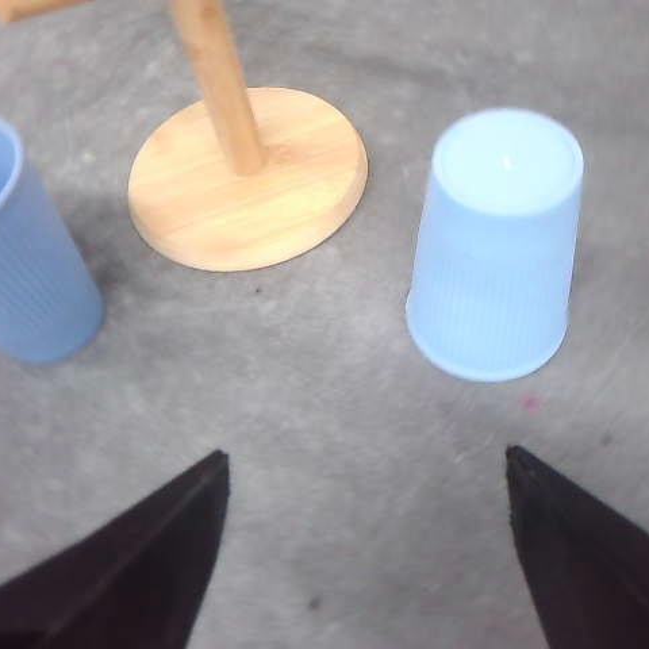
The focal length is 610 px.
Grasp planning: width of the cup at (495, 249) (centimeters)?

6.7 cm

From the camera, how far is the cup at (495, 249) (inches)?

9.3 in

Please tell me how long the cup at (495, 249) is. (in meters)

0.125 m

